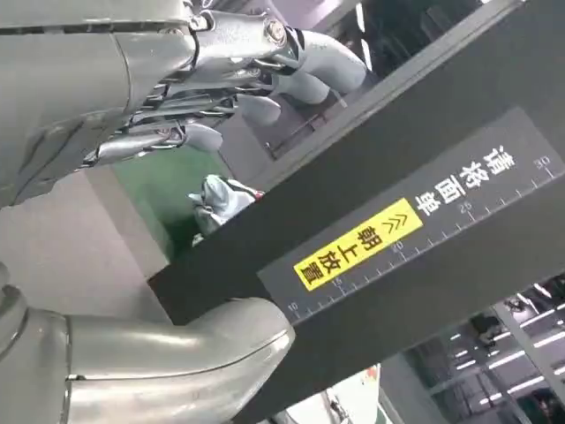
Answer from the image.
How far away does point 450,304 sit from the point where this was shot? No need to be exact.
Answer: 279 mm
Point 450,304 and point 322,198: distance? No need to be exact.
Answer: 117 mm
Quick one: depth of point 306,332? No need to be exact.
Answer: 309 mm
What's the depth to point 322,198? No need to be exact.
Answer: 298 mm
How far is point 259,231 from where the picture was taken? No need to be exact.
Answer: 315 mm
Report the depth value at point 249,265. No need to be exact.
Answer: 319 mm
Tell me how far into the scene point 379,240 sits, measured from the camera. No need to be exact.
Answer: 289 mm
